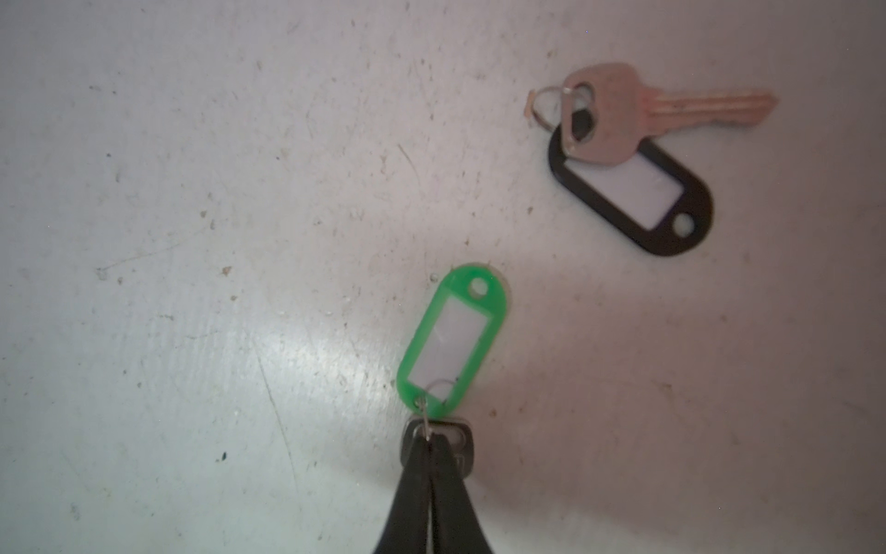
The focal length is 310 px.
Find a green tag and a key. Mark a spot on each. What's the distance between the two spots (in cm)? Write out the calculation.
Green tag: pixel (459, 326), depth ≈ 9.9 cm
Key: pixel (635, 112), depth ≈ 8.4 cm
Difference in the image plane ≈ 7.3 cm
Depth difference = 9.9 - 8.4 = 1.5 cm
Total distance = sqrt(difference in the image plane^2 + depth difference^2) = sqrt(7.3^2 + 1.5^2) = 7.5 cm
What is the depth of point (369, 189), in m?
0.101
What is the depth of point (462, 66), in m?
0.092
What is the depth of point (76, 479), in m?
0.133
